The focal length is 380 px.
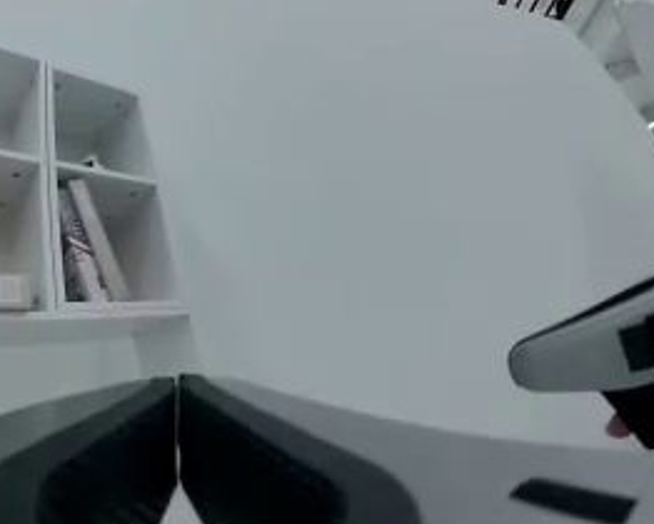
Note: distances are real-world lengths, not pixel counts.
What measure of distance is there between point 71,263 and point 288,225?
640 mm

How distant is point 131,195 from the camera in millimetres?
789

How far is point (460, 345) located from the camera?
3.568ft

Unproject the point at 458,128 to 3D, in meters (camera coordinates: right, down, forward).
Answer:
(0.480, -0.448, 1.335)

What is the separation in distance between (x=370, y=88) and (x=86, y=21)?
52.31 inches

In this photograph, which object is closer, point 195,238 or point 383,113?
point 195,238

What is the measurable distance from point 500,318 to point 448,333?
17.6 cm

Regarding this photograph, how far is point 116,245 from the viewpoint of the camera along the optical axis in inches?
34.25

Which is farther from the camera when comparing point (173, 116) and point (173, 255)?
point (173, 116)

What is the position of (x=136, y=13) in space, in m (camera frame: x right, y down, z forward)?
(-0.788, -1.135, 1.309)

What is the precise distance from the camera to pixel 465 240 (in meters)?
1.196

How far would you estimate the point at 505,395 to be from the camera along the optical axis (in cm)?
106.9

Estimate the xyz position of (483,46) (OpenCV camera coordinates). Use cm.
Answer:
(72.5, -87.2, 152.0)

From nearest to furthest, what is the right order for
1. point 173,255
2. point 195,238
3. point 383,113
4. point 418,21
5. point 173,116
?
point 173,255, point 195,238, point 173,116, point 383,113, point 418,21

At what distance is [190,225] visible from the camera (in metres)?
1.046

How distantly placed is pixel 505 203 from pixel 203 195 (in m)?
0.970

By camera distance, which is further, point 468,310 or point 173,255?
point 468,310

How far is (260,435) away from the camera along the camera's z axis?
83 millimetres

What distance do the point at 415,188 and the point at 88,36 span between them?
1.491 m

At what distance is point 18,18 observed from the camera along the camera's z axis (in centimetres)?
121.2

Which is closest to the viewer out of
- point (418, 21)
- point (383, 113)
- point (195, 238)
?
point (195, 238)

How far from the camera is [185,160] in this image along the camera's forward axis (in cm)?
110.9

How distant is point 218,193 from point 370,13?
3.580ft
